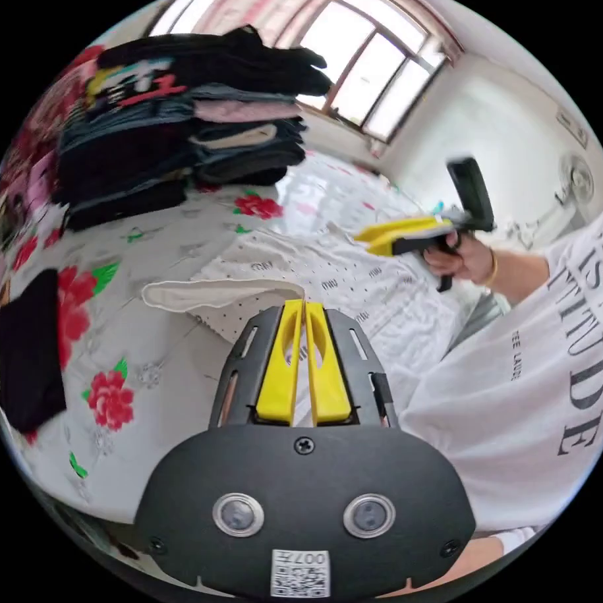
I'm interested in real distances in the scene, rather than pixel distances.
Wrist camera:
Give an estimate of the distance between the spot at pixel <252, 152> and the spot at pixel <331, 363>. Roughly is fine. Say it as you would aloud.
sixty-nine centimetres

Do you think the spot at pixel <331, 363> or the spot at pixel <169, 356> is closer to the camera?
the spot at pixel <331, 363>

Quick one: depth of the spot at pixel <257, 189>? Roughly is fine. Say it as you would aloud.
fifty-nine centimetres

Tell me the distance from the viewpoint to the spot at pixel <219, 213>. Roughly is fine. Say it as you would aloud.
forty-four centimetres

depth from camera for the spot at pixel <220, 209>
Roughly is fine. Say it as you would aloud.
forty-five centimetres

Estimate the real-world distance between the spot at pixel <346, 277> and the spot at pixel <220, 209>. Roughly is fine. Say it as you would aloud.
thirty-nine centimetres

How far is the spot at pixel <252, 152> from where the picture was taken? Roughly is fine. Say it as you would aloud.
forty-nine centimetres

